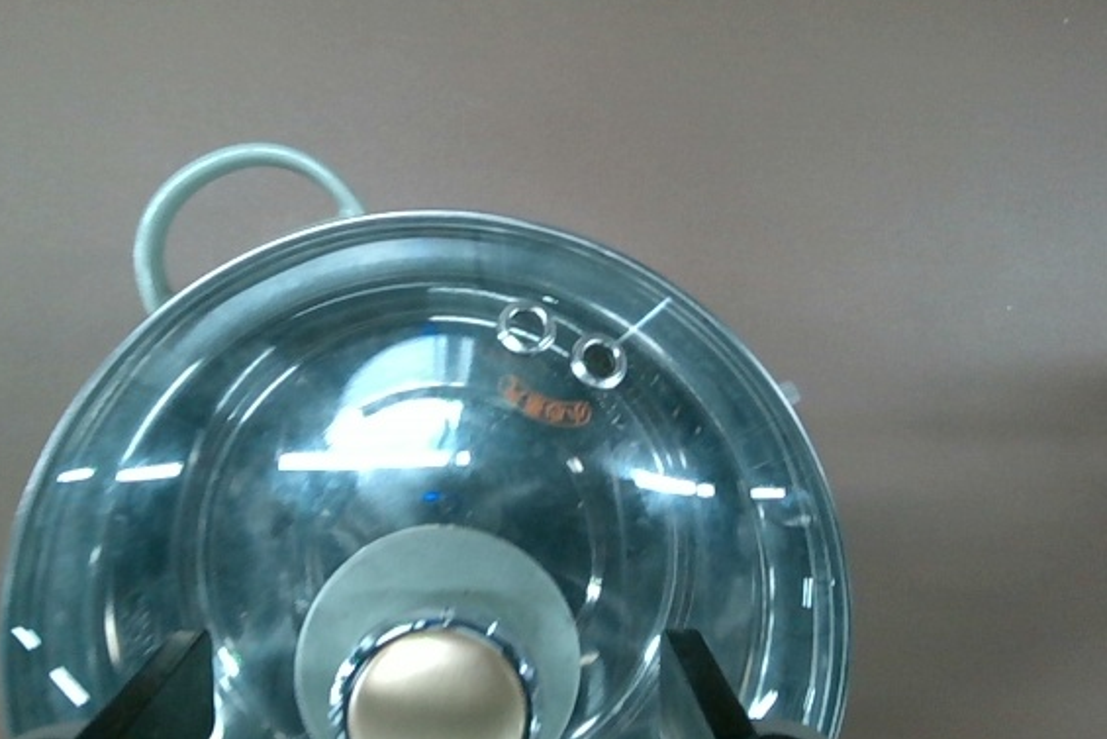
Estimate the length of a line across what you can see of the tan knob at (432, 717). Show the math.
True size ≈ 3.8 cm
Endpoints: (347, 717), (528, 717)
Apparent size = 528 − 347 = 181 px
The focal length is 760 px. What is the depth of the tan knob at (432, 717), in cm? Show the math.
Distance from the camera = focal length × true size / apparent size = 760 × 3.8 / 181 = 16.0 cm
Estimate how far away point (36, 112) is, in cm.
34.0
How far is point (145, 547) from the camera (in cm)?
23.4
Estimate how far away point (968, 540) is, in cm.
36.7
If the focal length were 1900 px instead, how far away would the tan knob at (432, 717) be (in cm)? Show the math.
Distance from the camera = focal length × true size / apparent size = 1900 × 3.8 / 181 = 39.9 cm
